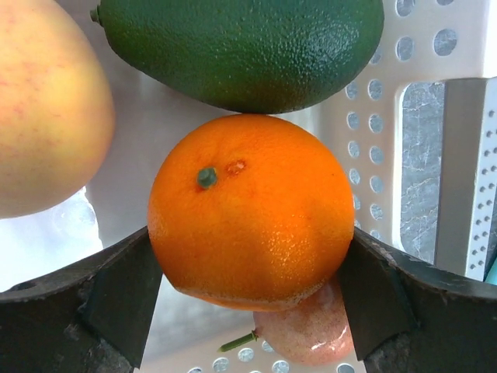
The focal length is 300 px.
left or right of the gripper, the yellow fruit at (57, 116)?
Left
Horizontal alignment with the pink fruit at (309, 334) requires moving which way, left or right?
Right
How far is the yellow fruit at (57, 116) from me, looking through this camera? A rough figure will do.
About 8 centimeters
